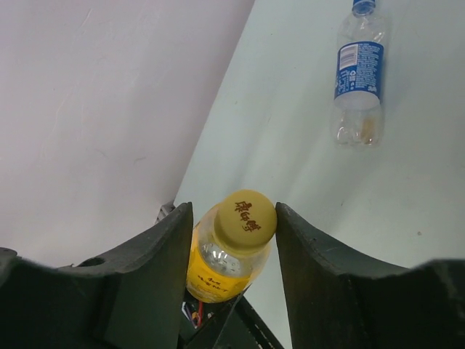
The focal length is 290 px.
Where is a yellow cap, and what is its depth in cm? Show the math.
Pixel: (245, 219)
Opposite edges: (237, 251), (255, 191)
Size in pixels = √((255 − 237)² + (251 − 191)²) = 63 px
Real size ≈ 3.1 cm
Depth = focal length × real size / size in pixels = 290 × 3.1 / 63 = 14.3 cm
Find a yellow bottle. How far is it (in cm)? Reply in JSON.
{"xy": [229, 249], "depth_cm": 13.9}
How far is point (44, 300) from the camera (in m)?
0.040
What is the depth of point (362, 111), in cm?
38.9
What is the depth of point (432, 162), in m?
0.329
